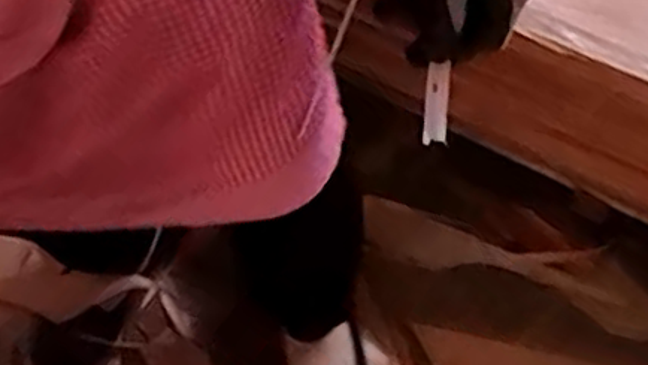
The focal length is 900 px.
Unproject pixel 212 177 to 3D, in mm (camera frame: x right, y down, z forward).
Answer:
(-73, -4, 603)

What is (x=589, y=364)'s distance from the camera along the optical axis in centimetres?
106.7

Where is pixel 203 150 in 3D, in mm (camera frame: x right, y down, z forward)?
(-74, -20, 569)

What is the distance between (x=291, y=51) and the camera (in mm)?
535

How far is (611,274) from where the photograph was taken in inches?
43.43

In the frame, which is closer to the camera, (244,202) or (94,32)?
(94,32)

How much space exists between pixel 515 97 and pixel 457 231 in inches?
12.78

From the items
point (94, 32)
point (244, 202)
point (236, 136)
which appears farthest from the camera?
point (244, 202)

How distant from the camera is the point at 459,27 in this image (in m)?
0.495

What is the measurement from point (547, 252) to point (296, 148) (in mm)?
608

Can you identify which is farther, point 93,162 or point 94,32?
point 93,162

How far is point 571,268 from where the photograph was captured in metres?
1.112

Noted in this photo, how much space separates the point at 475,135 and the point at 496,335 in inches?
11.26

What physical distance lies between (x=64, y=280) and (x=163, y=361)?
0.479 ft

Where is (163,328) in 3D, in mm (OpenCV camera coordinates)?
(-187, 171, 1092)

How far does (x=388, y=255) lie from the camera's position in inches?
44.20

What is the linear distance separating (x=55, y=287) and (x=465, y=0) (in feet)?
2.408

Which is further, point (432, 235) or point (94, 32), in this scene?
point (432, 235)

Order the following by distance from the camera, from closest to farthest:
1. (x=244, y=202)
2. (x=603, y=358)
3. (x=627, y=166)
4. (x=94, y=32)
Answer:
(x=94, y=32) → (x=244, y=202) → (x=627, y=166) → (x=603, y=358)

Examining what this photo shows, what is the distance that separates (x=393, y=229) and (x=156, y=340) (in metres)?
0.313

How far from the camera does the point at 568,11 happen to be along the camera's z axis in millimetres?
775

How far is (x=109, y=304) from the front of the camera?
1041 mm

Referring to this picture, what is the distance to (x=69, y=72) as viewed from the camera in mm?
532
